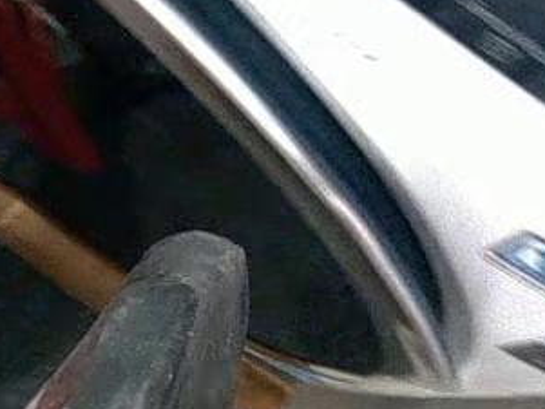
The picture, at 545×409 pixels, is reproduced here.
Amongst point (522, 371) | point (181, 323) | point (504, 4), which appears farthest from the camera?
point (522, 371)

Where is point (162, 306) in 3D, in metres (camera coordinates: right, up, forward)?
(-0.011, -0.010, 0.072)

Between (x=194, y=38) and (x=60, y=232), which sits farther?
(x=60, y=232)

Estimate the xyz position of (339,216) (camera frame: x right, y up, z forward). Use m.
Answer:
(0.022, -0.004, 0.227)

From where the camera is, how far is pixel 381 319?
0.284 meters

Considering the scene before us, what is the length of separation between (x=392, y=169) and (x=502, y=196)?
37 mm

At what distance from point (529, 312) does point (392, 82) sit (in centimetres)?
11.7

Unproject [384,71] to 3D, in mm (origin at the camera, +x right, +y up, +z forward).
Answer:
(31, 35, 192)

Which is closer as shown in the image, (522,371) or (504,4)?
(504,4)

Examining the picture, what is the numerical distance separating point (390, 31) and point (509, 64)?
3.1cm

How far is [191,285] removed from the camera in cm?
7.6

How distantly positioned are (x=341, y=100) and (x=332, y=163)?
0.020m

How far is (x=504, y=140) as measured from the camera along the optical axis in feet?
0.611

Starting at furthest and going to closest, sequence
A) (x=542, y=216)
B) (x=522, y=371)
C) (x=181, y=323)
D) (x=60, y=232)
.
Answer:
(x=60, y=232)
(x=522, y=371)
(x=542, y=216)
(x=181, y=323)

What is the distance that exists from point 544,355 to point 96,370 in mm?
262

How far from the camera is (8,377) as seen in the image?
2.118ft

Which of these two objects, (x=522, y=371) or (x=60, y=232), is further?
(x=60, y=232)

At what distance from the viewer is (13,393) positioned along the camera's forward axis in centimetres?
64.1

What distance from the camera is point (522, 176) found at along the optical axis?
7.64 inches

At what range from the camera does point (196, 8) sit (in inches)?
8.24

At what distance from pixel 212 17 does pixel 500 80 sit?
3.34 inches

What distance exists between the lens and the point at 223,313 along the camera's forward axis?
0.082 meters

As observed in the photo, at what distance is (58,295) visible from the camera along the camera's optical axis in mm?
682
